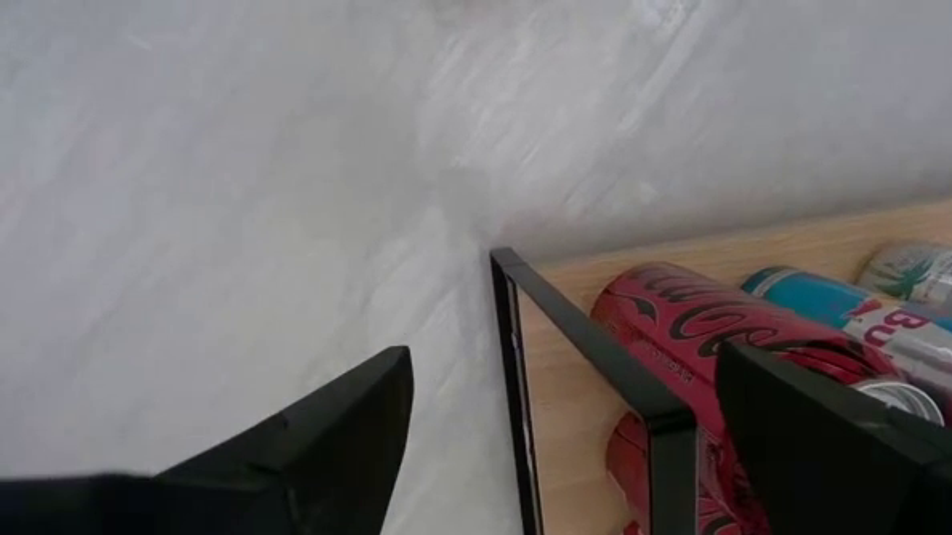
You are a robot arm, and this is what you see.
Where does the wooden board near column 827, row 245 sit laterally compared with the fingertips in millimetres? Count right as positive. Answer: 151
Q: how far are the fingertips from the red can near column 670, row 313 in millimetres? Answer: 90
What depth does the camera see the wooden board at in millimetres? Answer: 265
